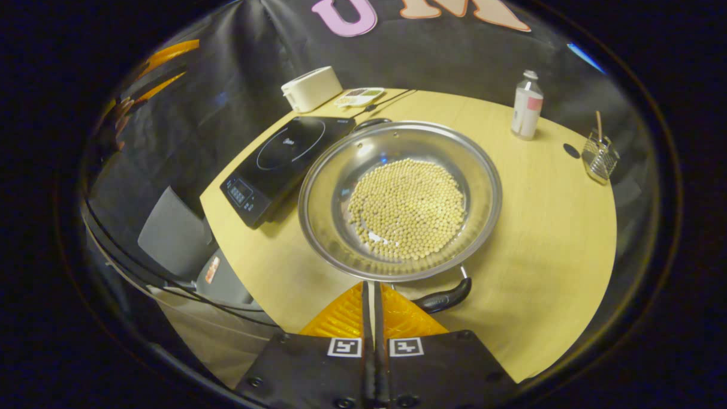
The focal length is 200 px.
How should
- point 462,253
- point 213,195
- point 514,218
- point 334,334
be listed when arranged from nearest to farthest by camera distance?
1. point 334,334
2. point 462,253
3. point 514,218
4. point 213,195

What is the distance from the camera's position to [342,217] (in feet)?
0.924

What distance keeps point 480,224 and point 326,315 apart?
7.69 inches

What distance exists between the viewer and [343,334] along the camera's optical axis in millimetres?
74

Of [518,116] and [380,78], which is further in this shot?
[380,78]

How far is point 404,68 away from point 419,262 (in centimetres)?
63.6

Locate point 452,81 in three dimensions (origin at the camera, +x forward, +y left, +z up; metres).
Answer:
(0.417, -0.264, 0.424)

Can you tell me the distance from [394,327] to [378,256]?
0.511 feet

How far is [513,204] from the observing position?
0.230 meters

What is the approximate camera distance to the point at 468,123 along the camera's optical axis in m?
0.365

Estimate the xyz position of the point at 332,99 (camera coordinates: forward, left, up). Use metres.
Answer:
(0.638, 0.122, 0.462)

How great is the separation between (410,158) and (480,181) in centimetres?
13.0

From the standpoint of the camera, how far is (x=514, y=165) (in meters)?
0.268

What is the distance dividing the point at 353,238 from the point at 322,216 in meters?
0.056

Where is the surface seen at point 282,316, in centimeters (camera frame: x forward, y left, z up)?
(21.8, 12.1, -18.6)

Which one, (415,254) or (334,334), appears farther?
(415,254)

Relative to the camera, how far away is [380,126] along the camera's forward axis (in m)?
0.294

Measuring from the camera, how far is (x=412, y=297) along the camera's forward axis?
202mm

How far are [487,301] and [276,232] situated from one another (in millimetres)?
349

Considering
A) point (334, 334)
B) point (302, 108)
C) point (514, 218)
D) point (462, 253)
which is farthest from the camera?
point (302, 108)

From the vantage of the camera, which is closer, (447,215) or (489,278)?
(489,278)

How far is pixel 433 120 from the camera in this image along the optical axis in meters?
0.401

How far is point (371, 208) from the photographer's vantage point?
0.283 m
